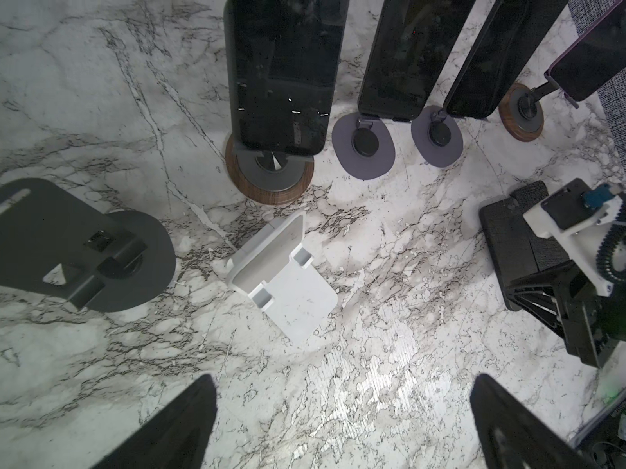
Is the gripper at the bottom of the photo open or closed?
The gripper is open.

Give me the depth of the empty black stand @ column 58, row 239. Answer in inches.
6.9 inches

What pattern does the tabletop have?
White marble with dark veins

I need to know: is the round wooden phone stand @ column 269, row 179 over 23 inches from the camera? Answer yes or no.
no

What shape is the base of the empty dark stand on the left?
Its base is round.

